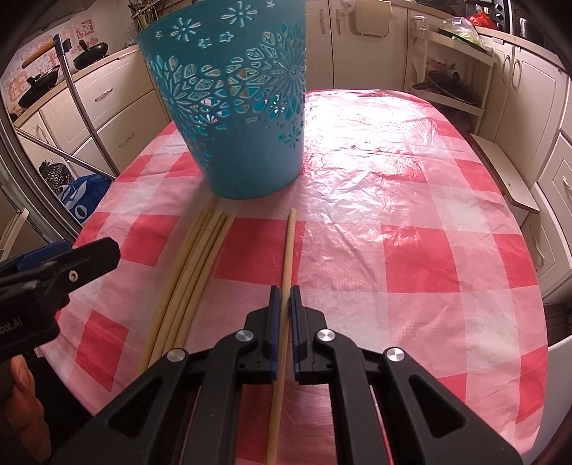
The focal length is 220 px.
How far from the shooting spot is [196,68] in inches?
3.46

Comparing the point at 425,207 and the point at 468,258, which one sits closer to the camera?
the point at 468,258

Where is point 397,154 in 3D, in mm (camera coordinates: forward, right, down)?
(204, 121, -92)

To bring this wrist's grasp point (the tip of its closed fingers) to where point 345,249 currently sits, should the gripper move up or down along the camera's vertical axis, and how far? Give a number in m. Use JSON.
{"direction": "up", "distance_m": 0.029}

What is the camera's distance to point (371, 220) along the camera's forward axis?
0.16 m

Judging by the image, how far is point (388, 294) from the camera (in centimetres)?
12.2

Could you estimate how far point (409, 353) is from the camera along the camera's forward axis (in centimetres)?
9.8

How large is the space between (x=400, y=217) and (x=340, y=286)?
7.8 centimetres

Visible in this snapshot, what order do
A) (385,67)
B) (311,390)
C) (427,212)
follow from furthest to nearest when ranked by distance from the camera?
1. (385,67)
2. (427,212)
3. (311,390)

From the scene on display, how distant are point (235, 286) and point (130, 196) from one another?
19.4cm

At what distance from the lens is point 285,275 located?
0.450 ft

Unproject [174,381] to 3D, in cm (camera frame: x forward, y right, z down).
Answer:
(5.2, -3.5, 4.5)

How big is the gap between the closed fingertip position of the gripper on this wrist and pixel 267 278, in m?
0.02

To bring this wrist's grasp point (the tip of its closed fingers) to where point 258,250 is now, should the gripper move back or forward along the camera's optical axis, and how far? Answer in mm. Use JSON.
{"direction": "forward", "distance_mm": 25}

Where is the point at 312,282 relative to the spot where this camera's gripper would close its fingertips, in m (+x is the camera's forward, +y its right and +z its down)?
(0.005, 0.015, -0.010)

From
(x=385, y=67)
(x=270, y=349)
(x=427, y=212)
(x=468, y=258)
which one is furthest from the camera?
(x=385, y=67)

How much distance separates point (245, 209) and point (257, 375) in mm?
137

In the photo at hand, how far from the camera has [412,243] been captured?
141 mm

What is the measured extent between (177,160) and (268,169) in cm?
15.5

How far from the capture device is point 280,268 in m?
0.14

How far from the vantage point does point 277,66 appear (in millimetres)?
102

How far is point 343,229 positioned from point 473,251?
0.11m

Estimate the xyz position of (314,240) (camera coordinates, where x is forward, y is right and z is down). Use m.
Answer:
(0.154, 0.020, 0.001)

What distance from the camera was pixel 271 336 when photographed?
80 millimetres

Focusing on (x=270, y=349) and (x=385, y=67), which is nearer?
(x=270, y=349)

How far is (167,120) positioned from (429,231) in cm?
165.5

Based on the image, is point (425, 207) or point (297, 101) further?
point (425, 207)
